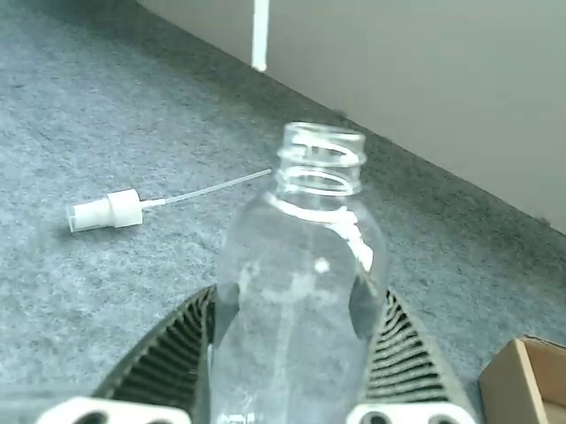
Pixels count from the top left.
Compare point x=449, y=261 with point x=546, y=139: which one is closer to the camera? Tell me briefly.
Point x=449, y=261.

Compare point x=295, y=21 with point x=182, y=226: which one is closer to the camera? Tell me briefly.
Point x=182, y=226.

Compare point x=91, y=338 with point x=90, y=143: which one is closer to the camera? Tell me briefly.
Point x=91, y=338.

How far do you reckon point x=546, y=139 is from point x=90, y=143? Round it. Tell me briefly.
Close to 40 centimetres.

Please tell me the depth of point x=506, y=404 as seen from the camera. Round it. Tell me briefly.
Close to 20 centimetres.

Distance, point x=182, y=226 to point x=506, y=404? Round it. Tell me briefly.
21 centimetres or so.

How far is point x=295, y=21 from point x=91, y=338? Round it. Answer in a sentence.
That's roughly 42 centimetres.

